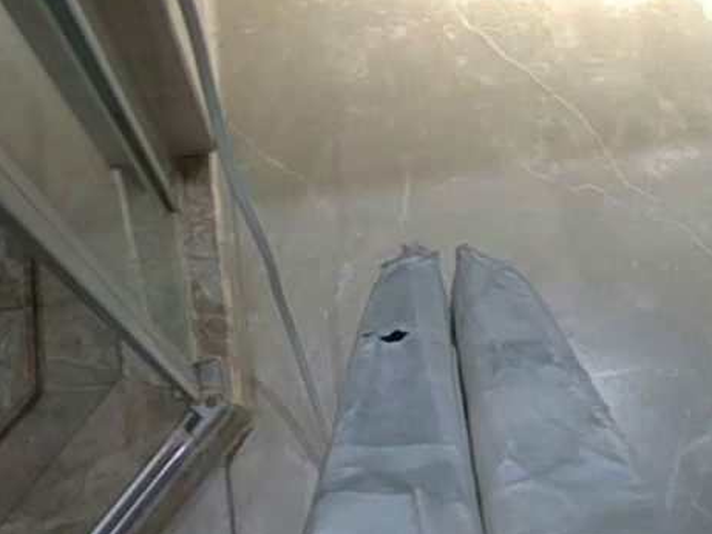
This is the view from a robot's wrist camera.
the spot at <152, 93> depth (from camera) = 23.6 in
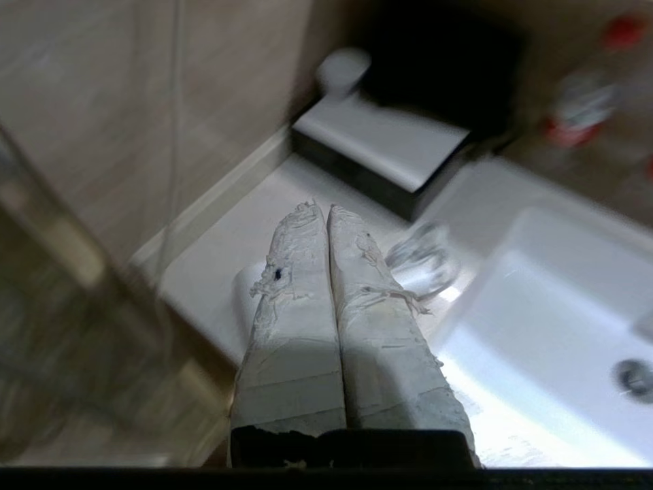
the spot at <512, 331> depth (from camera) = 27.4 in
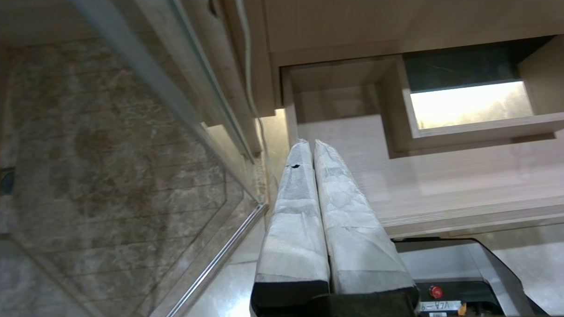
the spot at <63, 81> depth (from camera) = 45.2 in
